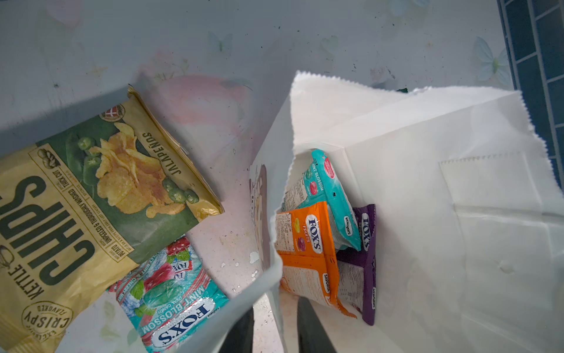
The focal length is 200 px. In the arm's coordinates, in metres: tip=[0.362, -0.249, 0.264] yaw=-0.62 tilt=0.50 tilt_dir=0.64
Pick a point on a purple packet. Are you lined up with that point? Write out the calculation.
Purple packet: at (355, 262)
Going straight down, the gripper lands at: (247, 224)
Gap right in the image ≈ 0.120 m
Gap up in the image ≈ -0.026 m
Image right, in the arm's axes = (cos(yaw), sin(yaw)) = (cos(-0.62), sin(-0.62)) = (0.814, -0.581)
Image up, in the arm's axes = (-sin(yaw), cos(yaw)) = (0.581, 0.814)
Move = gap right × image right + gap up × image up = 0.120 × (0.814, -0.581) + (-0.026) × (0.581, 0.814) = (0.083, -0.091) m
Target = tip + move = (0.362, -0.249) + (0.083, -0.091) = (0.445, -0.340) m
Length of the move = √(0.083² + (-0.091)²) = 0.123 m
Lined up (within 0.02 m)? 0.123 ≥ 0.02, so no
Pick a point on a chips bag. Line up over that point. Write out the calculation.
Chips bag: at (104, 191)
Going straight down, the gripper lands at: (247, 224)
Gap right in the image ≈ -0.175 m
Gap up in the image ≈ 0.054 m
Image right, in the arm's axes = (cos(yaw), sin(yaw)) = (cos(-0.62), sin(-0.62)) = (0.814, -0.581)
Image up, in the arm's axes = (-sin(yaw), cos(yaw)) = (0.581, 0.814)
Move = gap right × image right + gap up × image up = -0.175 × (0.814, -0.581) + 0.054 × (0.581, 0.814) = (-0.111, 0.146) m
Target = tip + move = (0.362, -0.249) + (-0.111, 0.146) = (0.251, -0.103) m
Length of the move = √((-0.111)² + 0.146²) = 0.183 m
Lined up to begin with (within 0.02 m)? 0.183 ≥ 0.02, so no
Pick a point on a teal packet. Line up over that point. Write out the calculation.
Teal packet: at (169, 296)
Going straight down, the gripper lands at: (247, 224)
Gap right in the image ≈ -0.116 m
Gap up in the image ≈ -0.089 m
Image right, in the arm's axes = (cos(yaw), sin(yaw)) = (cos(-0.62), sin(-0.62)) = (0.814, -0.581)
Image up, in the arm's axes = (-sin(yaw), cos(yaw)) = (0.581, 0.814)
Move = gap right × image right + gap up × image up = -0.116 × (0.814, -0.581) + (-0.089) × (0.581, 0.814) = (-0.146, -0.005) m
Target = tip + move = (0.362, -0.249) + (-0.146, -0.005) = (0.216, -0.254) m
Length of the move = √((-0.146)² + (-0.005)²) = 0.146 m
Lined up to begin with (within 0.02 m)? 0.146 ≥ 0.02, so no
